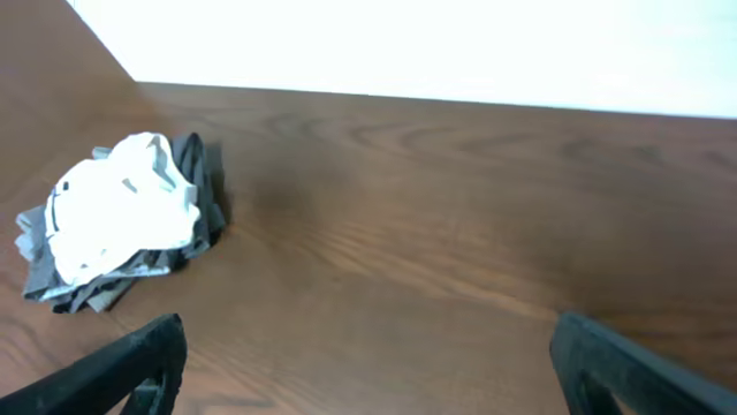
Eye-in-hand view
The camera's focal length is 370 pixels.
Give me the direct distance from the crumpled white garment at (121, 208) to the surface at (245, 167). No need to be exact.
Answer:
The crumpled white garment at (121, 208) and the surface at (245, 167) are 207mm apart.
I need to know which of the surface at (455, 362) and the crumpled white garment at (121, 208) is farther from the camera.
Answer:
For the surface at (455, 362) versus the crumpled white garment at (121, 208), the deeper object is the crumpled white garment at (121, 208).
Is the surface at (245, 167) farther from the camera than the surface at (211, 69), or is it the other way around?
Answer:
Between the surface at (245, 167) and the surface at (211, 69), the one lying at greater depth is the surface at (211, 69).
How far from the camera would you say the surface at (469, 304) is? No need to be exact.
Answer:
Relative to the camera, the surface at (469, 304) sits at a depth of 440mm.
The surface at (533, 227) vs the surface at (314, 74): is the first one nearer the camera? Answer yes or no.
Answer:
yes
